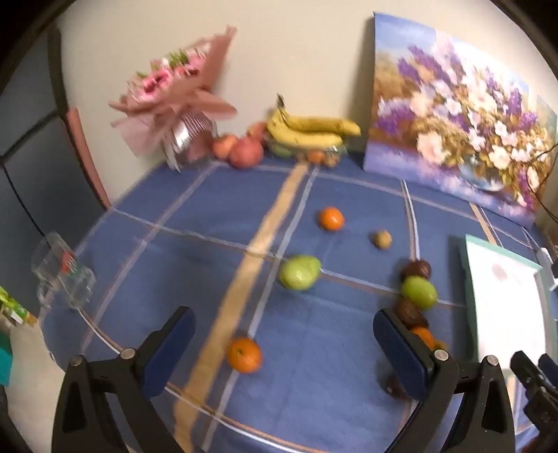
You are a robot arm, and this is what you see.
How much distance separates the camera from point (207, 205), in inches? 14.6 inches
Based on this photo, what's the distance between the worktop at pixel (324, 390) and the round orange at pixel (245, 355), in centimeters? 8.9 centimeters
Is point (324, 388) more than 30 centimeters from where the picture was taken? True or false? false
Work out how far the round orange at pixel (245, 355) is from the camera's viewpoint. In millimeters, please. 183 millimeters
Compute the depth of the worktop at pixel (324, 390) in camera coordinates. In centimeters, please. 17.7 centimeters
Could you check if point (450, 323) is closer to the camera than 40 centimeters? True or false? true
